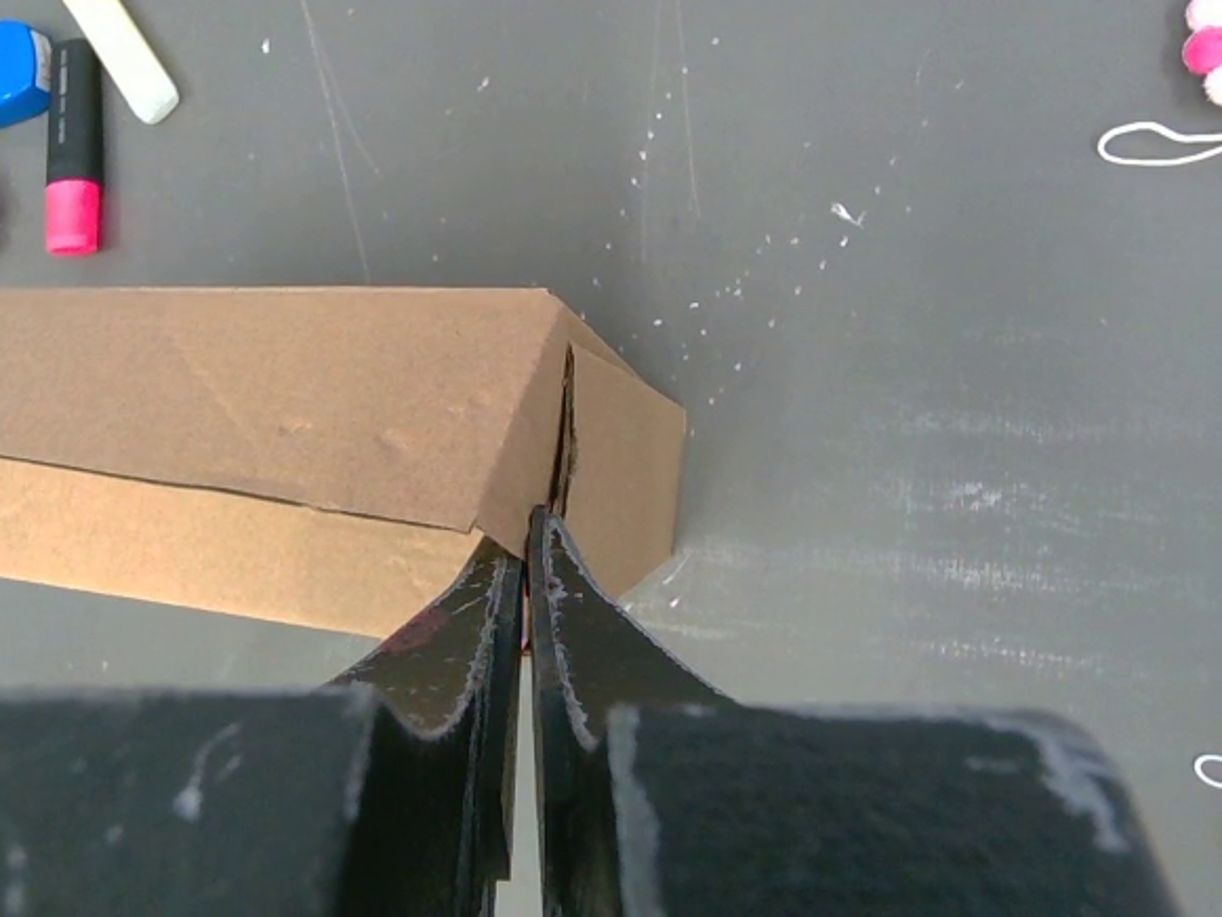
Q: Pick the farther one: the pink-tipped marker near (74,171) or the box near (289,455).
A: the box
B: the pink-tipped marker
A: B
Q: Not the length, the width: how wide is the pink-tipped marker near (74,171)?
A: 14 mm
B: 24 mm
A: B
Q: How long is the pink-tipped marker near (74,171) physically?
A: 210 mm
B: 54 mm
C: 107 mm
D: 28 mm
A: C
